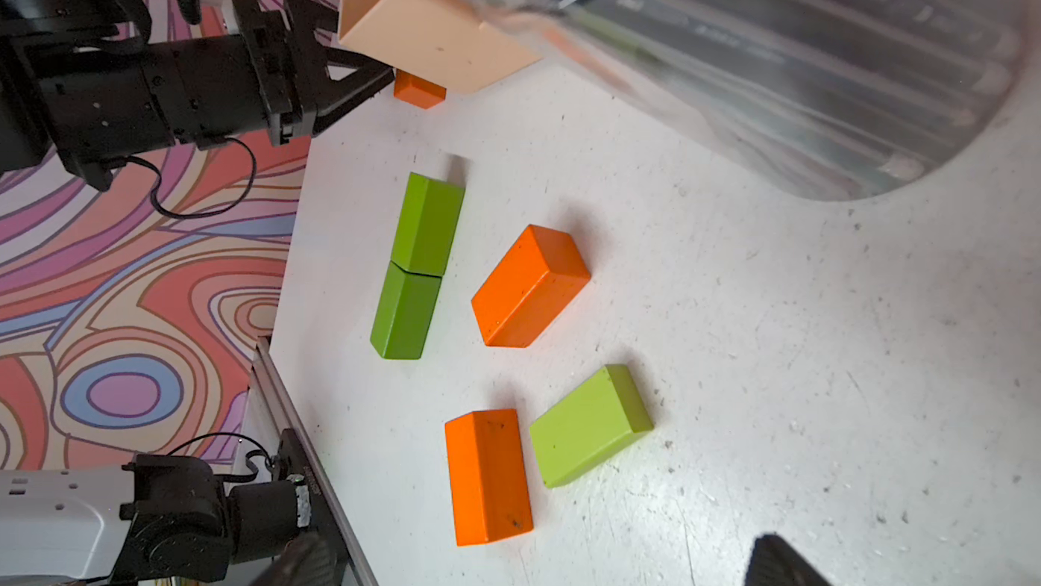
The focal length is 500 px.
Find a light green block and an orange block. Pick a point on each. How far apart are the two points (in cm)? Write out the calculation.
Light green block: at (599, 419), depth ≈ 21.9 cm
Orange block: at (540, 275), depth ≈ 23.8 cm
Difference in the image plane ≈ 6.4 cm
Depth difference = 23.8 − 21.9 = 1.9 cm
Straight-line distance = √(difference in the image plane² + depth difference²) = √(6.4² + 1.9²) = 6.7 cm
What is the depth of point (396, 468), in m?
0.380
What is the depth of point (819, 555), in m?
0.164
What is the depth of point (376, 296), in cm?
44.0
